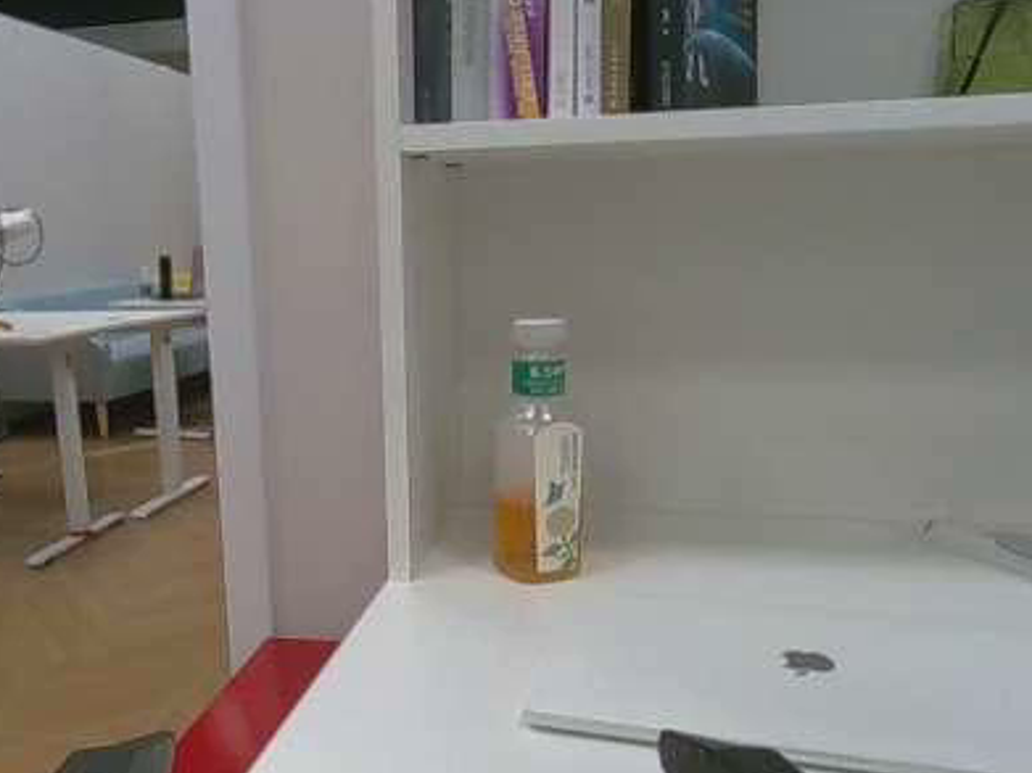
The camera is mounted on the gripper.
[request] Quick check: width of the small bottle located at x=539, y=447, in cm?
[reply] 6.2
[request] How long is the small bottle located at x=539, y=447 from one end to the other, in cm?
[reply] 18.6
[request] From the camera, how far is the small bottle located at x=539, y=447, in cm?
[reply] 73.0
